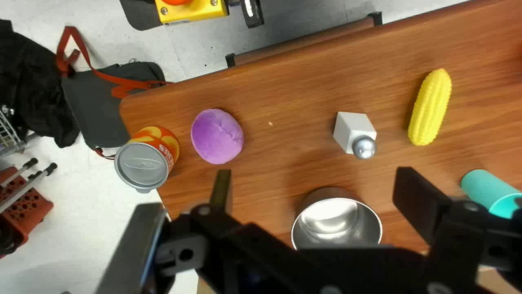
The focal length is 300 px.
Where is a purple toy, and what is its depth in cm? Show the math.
Pixel: (216, 132)
Opposite edges: (197, 115), (234, 156)
Size in pixels = √((234 - 197)² + (156 - 115)²) = 55 px
Real size ≈ 6.5 cm
Depth = focal length × real size / size in pixels = 300 × 6.5 / 55 = 35.5 cm
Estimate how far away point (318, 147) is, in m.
0.398
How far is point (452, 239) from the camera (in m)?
0.092
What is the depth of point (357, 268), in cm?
8.8
